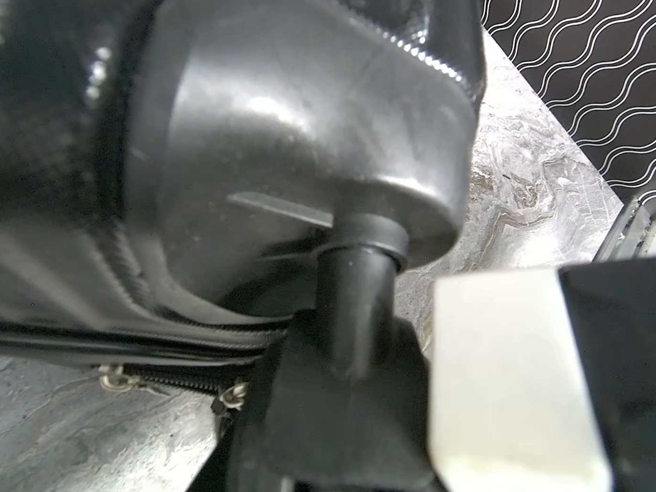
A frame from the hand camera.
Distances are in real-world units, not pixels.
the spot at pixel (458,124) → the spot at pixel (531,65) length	62.1 cm
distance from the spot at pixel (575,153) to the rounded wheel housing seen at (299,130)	58.3 cm
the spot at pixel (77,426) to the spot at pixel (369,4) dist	24.3 cm
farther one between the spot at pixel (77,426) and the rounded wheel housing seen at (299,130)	the spot at pixel (77,426)
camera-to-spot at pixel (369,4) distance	5.8 cm
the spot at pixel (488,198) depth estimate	37.0 cm
